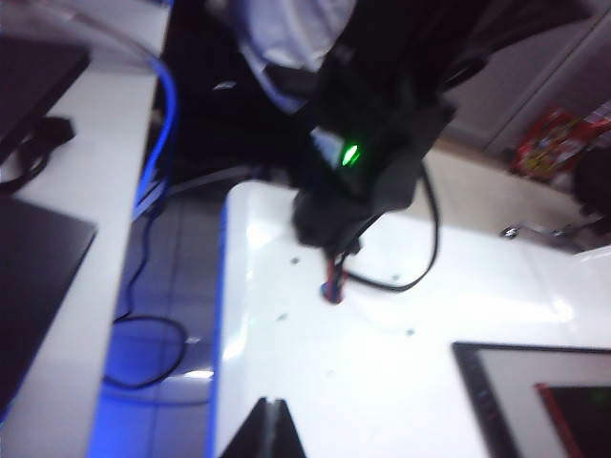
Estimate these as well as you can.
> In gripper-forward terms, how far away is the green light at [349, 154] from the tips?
About 18.9 cm.
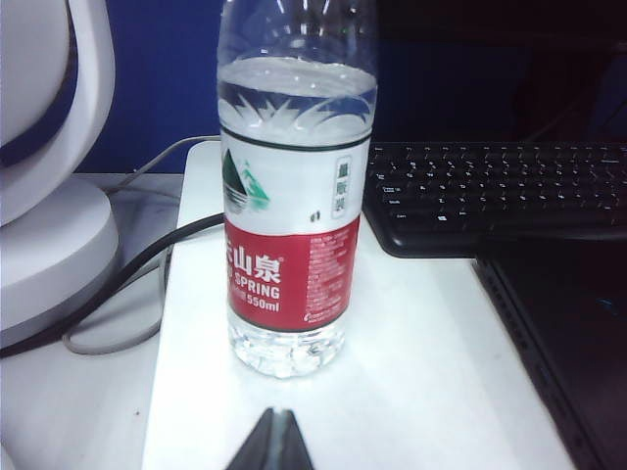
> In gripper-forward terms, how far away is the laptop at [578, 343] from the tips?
About 10.5 cm.
